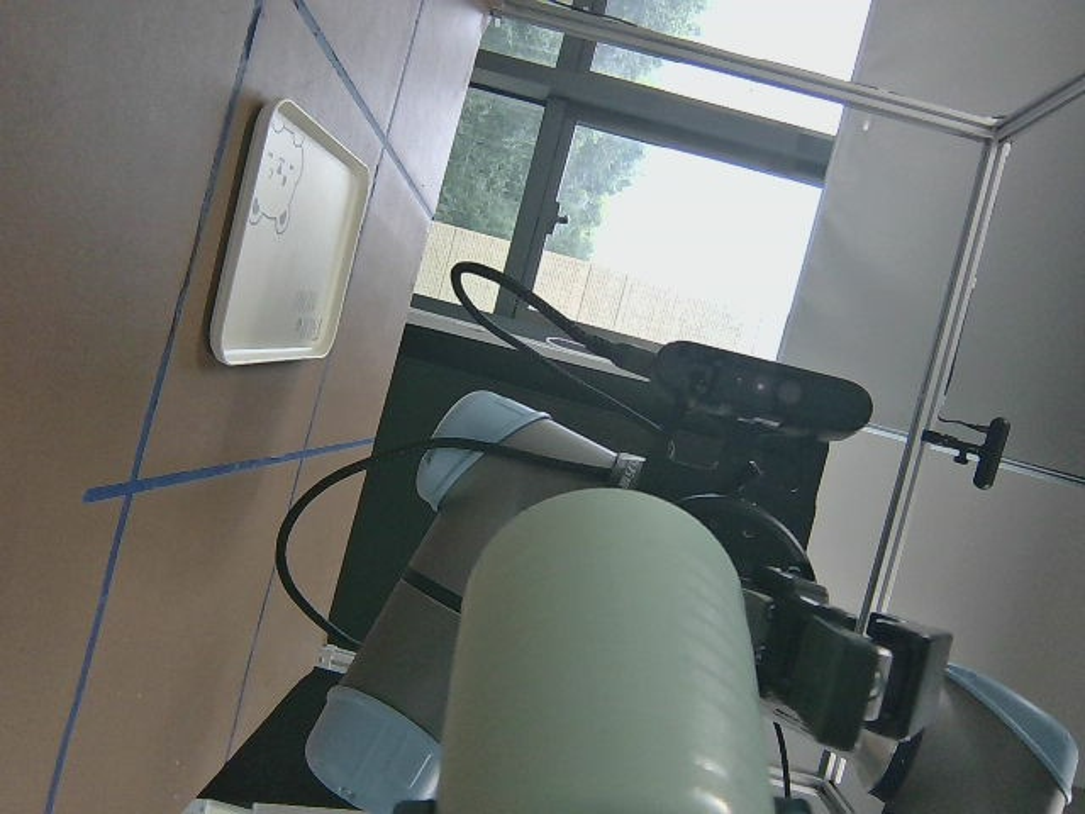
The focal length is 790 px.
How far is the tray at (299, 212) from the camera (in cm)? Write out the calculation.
Real size: about 22.3 cm
Edge pixels: (265, 362), (319, 126)
Size in pixels = sqrt((319 - 265)^2 + (362 - 126)^2) = 242 px
Distance = focal length * real size / size in pixels = 790 * 22.3 / 242 = 72.8 cm
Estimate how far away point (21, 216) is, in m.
0.388
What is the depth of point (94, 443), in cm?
50.4
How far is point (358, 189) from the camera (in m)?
0.895
